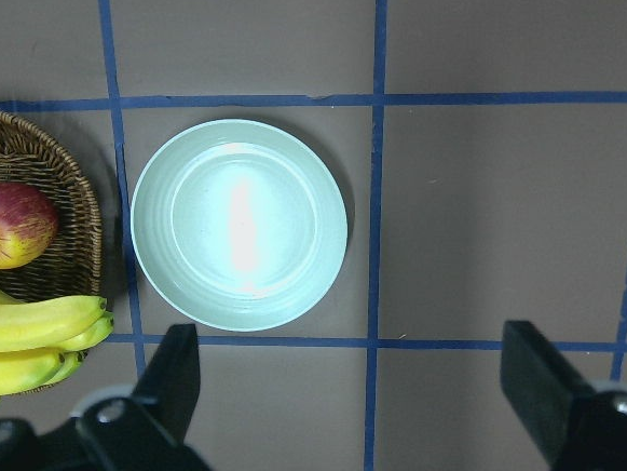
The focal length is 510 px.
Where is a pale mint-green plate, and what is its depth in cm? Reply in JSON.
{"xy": [240, 221], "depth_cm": 47.1}
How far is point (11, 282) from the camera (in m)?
0.500
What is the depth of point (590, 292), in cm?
47.5
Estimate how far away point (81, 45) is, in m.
0.449
